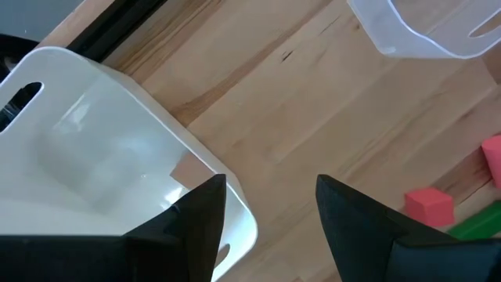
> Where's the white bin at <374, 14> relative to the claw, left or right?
Right, I think.
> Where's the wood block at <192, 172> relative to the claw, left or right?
Left, I think.
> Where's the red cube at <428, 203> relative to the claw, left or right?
Right, I think.
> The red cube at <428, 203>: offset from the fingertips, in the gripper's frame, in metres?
The fingertips will meet the red cube at <428, 203> after a gripper-frame move of 0.171 metres to the right, 0.090 metres down and 0.126 metres forward.
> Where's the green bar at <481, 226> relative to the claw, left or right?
Right, I think.
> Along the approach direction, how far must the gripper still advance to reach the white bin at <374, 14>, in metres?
About 0.170 metres.
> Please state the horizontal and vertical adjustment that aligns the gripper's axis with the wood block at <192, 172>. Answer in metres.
Move 0.066 metres to the left and 0.050 metres down.
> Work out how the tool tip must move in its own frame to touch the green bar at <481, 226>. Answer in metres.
Using the gripper's own axes, the move from the fingertips to the green bar at <481, 226> is 0.246 metres to the right, 0.129 metres down and 0.137 metres forward.
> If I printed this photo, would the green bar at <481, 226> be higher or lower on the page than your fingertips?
In the photo, the green bar at <481, 226> appears lower than the fingertips.
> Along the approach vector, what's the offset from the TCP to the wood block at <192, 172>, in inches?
Still 4.5 inches.
